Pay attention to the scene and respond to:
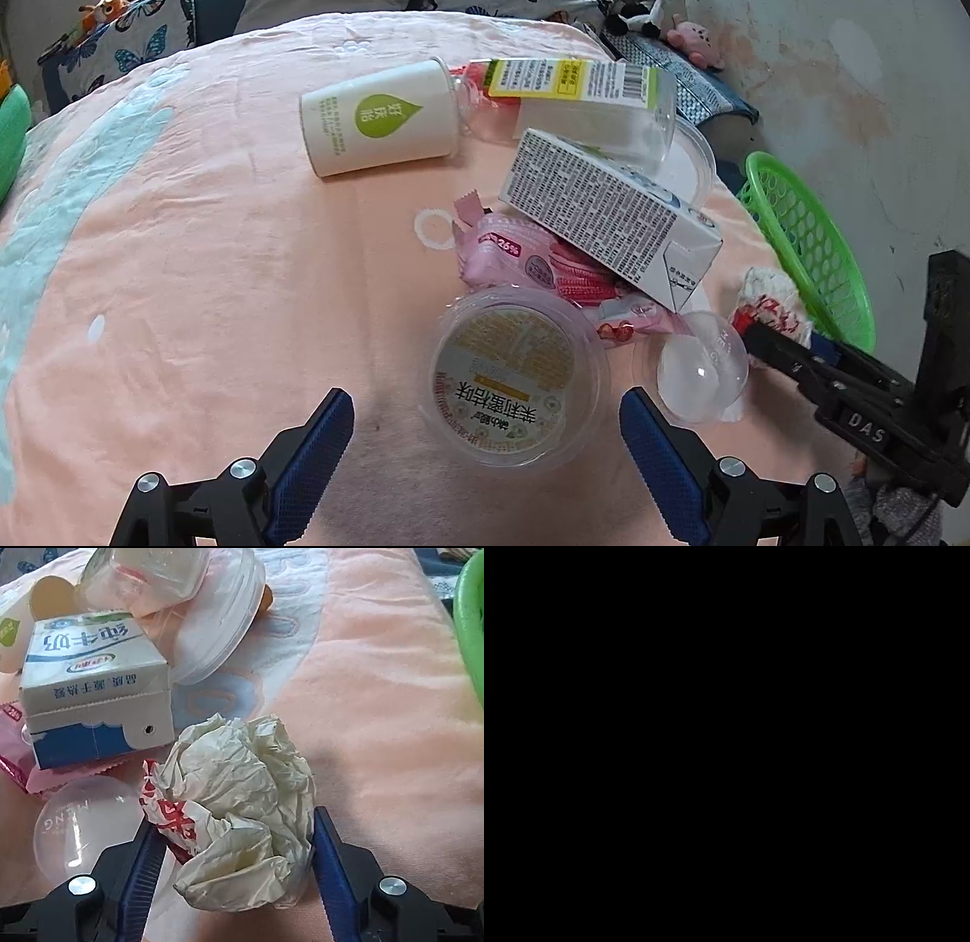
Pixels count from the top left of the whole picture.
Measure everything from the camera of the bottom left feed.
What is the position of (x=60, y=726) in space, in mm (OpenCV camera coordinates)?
(-75, -7, 138)

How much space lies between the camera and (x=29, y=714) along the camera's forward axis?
0.425ft

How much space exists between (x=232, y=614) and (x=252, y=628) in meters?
0.04

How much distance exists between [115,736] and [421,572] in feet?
0.78

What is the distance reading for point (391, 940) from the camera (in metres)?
0.06

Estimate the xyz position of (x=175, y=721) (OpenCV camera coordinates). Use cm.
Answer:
(-3.5, -1.3, 19.5)

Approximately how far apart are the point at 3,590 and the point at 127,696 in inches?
26.21

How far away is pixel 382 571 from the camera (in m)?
0.22

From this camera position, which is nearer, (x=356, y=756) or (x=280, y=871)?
(x=280, y=871)

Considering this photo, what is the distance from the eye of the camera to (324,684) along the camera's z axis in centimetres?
17.8

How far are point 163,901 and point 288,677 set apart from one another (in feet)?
0.41

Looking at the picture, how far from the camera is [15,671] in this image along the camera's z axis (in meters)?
0.30

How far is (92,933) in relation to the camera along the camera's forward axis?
66 millimetres

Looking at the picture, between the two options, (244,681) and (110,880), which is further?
(244,681)

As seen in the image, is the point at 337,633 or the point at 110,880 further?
the point at 337,633

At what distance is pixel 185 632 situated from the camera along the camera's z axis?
0.20 metres

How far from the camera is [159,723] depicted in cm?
16.0
